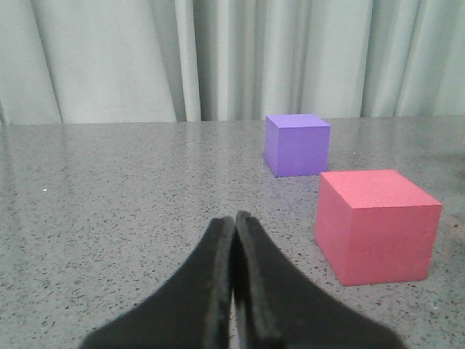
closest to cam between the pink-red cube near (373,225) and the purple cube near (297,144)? the pink-red cube
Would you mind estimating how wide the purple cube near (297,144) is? 7.9 cm
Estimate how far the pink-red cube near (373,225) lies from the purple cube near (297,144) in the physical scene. 18.5 cm
